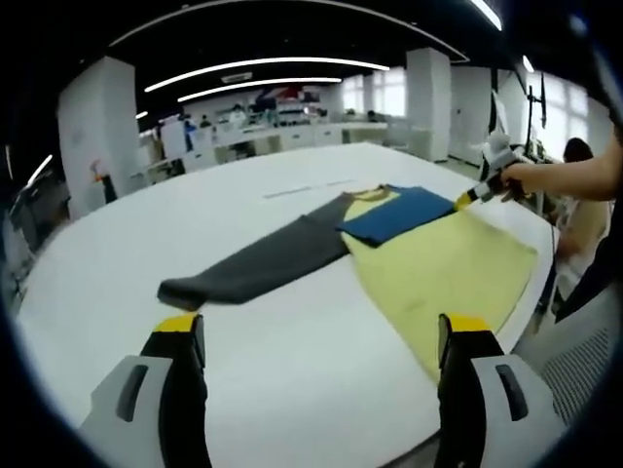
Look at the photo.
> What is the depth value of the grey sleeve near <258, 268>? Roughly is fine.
0.30 meters.
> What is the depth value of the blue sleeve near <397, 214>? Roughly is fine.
0.40 meters.
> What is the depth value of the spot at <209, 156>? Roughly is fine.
1.97 meters.
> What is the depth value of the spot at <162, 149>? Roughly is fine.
1.79 meters.
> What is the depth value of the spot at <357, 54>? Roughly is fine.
4.01 meters.
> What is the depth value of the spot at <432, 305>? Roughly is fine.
0.22 meters.
